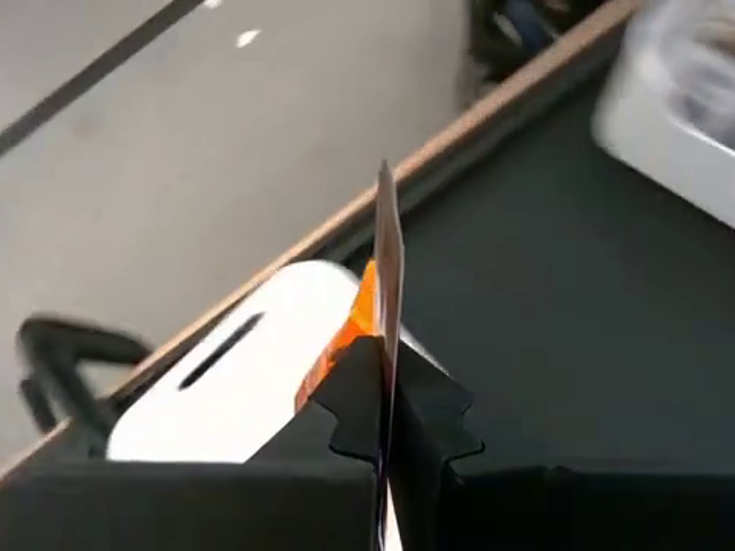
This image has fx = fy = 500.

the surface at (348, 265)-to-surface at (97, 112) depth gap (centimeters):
98.0
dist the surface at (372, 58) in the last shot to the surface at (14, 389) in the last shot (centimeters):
119.4
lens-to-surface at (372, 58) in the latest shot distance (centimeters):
123.6
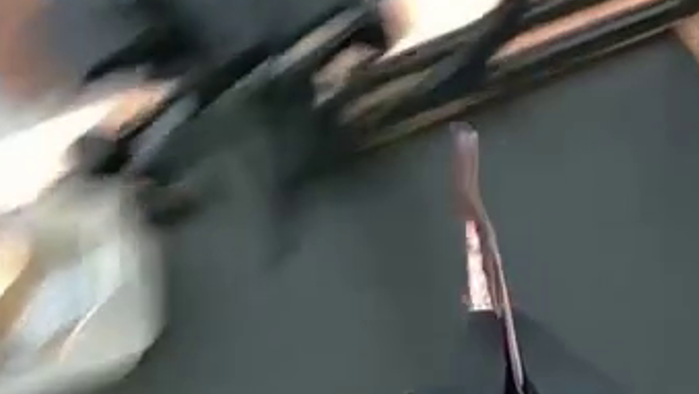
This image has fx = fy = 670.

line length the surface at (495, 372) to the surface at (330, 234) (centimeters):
47.9
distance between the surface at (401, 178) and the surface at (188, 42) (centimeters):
28.6
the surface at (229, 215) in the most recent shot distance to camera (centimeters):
60.7
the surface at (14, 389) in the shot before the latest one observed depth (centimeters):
113.0
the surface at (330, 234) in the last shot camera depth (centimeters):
55.7
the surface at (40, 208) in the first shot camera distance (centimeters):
123.3
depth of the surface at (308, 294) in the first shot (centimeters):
23.0
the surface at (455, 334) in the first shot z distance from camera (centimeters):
29.3
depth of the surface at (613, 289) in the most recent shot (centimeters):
44.6
